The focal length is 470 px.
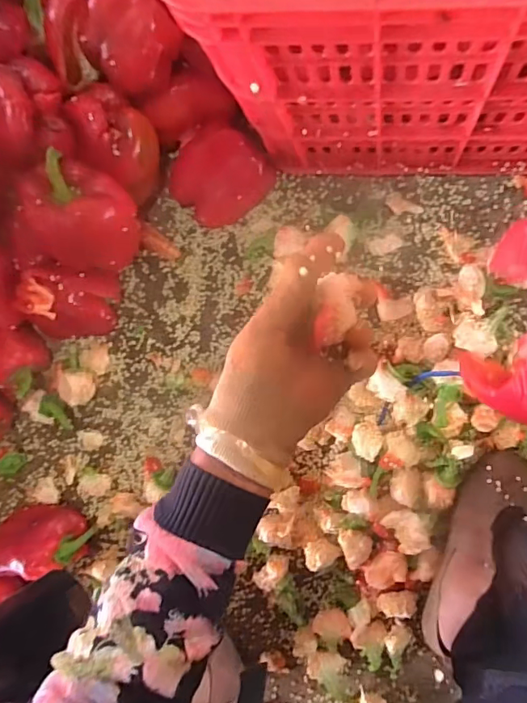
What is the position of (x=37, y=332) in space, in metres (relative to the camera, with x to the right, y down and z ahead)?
(-0.276, -0.021, 0.638)

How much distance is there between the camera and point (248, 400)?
301 millimetres

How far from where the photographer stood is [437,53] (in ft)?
1.052

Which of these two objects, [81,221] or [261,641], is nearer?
[81,221]

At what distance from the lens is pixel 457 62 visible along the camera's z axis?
1.069ft

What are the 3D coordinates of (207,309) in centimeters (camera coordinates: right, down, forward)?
(-6.4, -4.9, 60.0)

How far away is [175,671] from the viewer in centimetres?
28.4

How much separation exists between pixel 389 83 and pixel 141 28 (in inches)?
10.53

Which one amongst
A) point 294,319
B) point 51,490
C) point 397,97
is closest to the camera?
point 294,319

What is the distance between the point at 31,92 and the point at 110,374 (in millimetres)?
308

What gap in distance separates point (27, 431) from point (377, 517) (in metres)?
0.466

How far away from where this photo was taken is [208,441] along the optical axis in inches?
12.21

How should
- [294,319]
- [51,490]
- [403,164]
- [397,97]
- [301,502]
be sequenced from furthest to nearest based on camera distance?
[51,490] → [301,502] → [403,164] → [397,97] → [294,319]

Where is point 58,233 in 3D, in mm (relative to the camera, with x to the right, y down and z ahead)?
(-208, -120, 536)

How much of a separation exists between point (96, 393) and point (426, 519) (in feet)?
1.425

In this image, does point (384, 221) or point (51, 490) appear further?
point (51, 490)

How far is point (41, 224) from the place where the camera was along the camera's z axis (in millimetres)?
529

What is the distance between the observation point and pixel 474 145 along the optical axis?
47.5 cm

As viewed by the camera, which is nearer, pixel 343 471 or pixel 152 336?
pixel 343 471

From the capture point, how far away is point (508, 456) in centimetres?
48.5

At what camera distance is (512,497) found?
1.556ft

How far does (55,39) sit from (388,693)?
82.8 centimetres

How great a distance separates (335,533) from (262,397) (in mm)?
322
